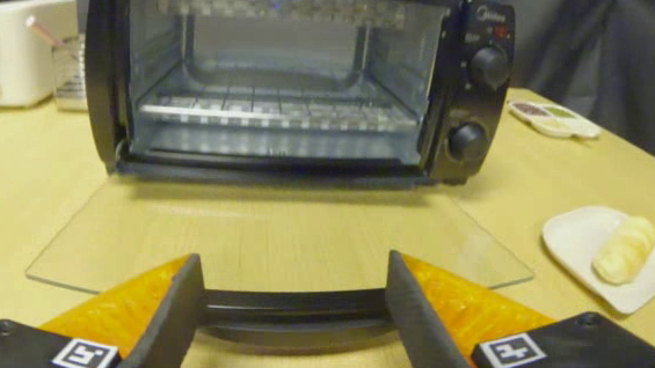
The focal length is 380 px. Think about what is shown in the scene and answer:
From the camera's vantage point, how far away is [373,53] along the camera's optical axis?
18.83 inches

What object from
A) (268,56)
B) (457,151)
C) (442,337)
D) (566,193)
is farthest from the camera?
(268,56)

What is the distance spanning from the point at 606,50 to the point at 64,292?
4.319ft

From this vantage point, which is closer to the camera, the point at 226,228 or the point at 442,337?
the point at 442,337

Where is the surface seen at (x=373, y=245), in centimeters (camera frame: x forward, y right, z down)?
(29.1, 3.6, 5.6)

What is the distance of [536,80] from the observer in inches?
35.18

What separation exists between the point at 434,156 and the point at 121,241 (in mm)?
277

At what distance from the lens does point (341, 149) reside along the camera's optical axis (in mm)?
360

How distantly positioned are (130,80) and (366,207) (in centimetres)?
23.7

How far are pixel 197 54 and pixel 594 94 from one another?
1.13 m

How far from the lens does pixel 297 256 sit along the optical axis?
0.889ft

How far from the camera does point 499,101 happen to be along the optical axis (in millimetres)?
321

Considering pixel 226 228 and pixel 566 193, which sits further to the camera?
pixel 566 193

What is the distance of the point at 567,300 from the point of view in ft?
0.78

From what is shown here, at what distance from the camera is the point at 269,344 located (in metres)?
0.17

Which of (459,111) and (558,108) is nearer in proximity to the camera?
(459,111)

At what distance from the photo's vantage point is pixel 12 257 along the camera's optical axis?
202mm

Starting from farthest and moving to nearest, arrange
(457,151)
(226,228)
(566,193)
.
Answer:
(566,193), (457,151), (226,228)

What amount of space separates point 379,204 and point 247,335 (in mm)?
207

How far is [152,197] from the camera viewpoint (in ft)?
1.00

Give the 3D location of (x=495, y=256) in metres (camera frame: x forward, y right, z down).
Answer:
(0.285, 0.136, 0.073)

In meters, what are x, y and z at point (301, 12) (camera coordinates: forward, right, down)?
(0.303, -0.021, -0.174)

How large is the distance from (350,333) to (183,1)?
32.6cm
